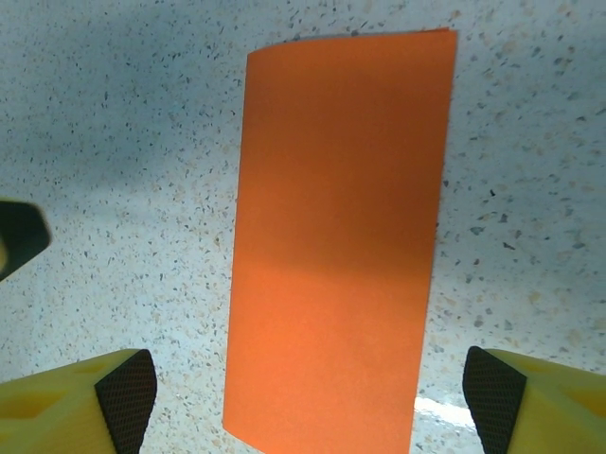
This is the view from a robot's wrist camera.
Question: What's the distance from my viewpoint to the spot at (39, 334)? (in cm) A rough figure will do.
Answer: It's about 28 cm away.

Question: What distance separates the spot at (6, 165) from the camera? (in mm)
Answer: Around 297 mm.

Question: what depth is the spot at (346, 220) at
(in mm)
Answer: About 162 mm.

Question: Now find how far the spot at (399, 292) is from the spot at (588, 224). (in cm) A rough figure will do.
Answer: About 7 cm, straight-line.

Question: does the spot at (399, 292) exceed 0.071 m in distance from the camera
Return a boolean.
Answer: True

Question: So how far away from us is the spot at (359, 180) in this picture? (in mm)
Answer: It's about 159 mm away.

